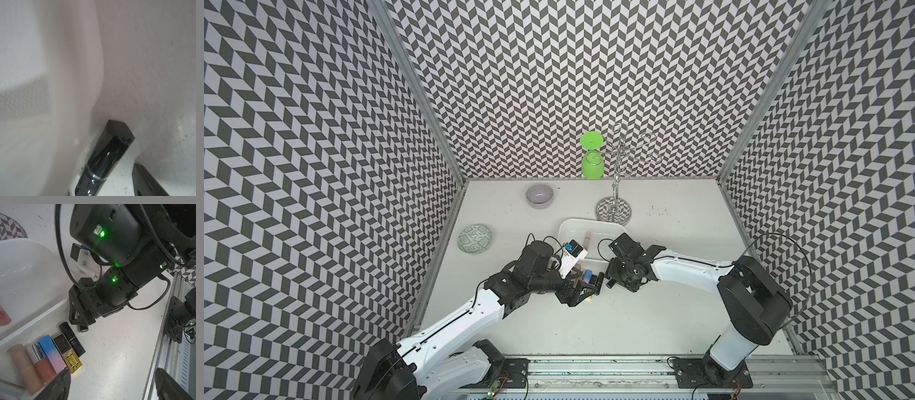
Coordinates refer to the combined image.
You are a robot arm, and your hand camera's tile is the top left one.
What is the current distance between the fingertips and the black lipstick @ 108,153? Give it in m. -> I'd put it at 0.023 m.
